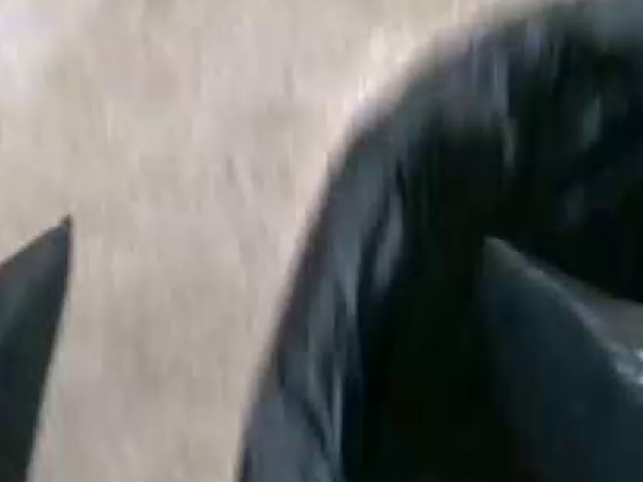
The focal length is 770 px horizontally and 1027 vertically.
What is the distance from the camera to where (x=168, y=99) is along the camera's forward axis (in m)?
0.527

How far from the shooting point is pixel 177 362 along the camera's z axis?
0.434 meters

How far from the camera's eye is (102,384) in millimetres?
415

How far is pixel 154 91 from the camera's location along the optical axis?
527mm

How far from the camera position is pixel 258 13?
0.588 metres

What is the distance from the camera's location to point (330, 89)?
565 mm

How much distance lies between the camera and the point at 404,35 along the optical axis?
612 millimetres

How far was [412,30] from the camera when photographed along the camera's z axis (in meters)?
0.616
